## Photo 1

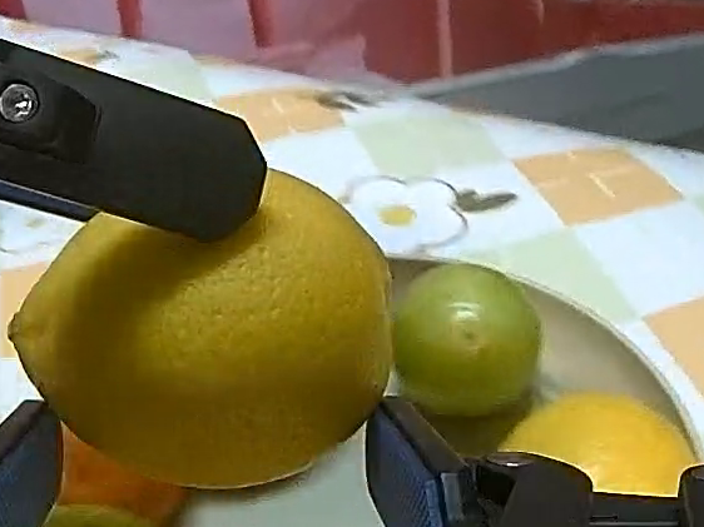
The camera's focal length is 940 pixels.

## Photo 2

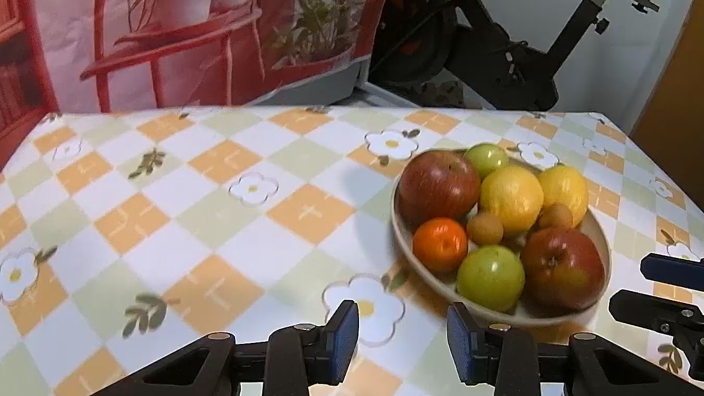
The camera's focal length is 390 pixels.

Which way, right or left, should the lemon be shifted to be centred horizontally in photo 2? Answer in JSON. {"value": "left"}
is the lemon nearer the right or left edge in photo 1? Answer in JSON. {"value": "left"}
